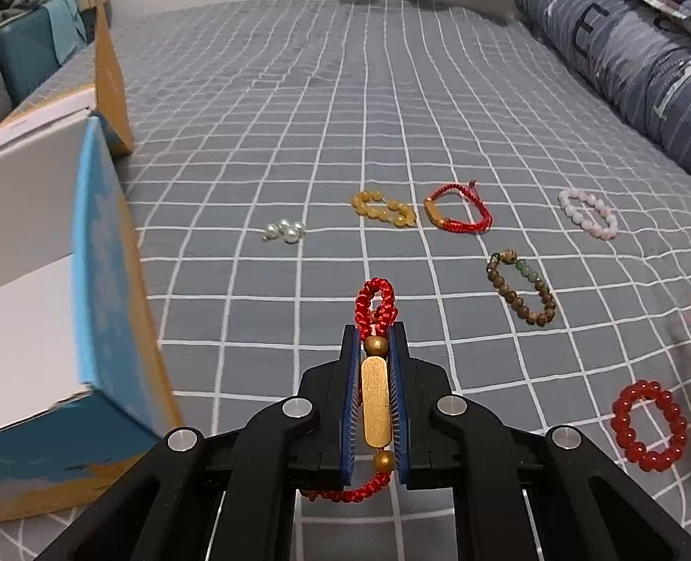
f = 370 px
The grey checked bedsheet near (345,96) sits 52.1 centimetres from the camera.
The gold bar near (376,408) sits 10.1 centimetres from the camera.
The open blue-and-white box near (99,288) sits 13.8 centimetres from the camera.
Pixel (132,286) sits 21.8 centimetres from the camera.
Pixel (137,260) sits 27.0 centimetres from the camera.
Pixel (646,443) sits 17.3 centimetres from the camera.
